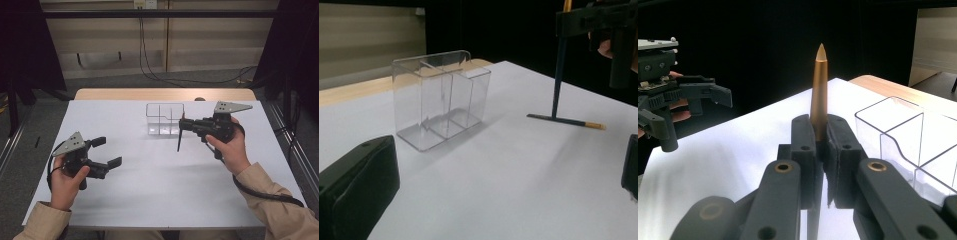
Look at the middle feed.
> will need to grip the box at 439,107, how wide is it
12.9 centimetres
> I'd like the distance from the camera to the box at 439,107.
28.0 centimetres
